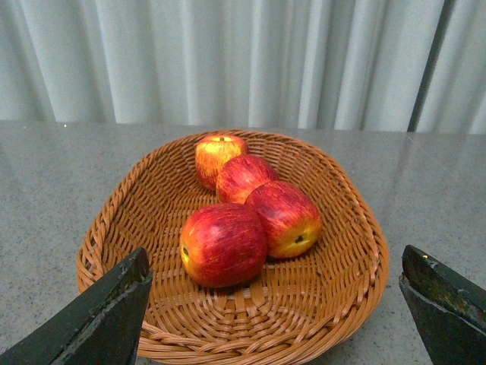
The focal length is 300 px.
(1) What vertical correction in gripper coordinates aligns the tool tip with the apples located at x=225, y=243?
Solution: Down by 3.3 in.
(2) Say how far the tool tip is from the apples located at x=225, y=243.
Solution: Around 5.2 in.
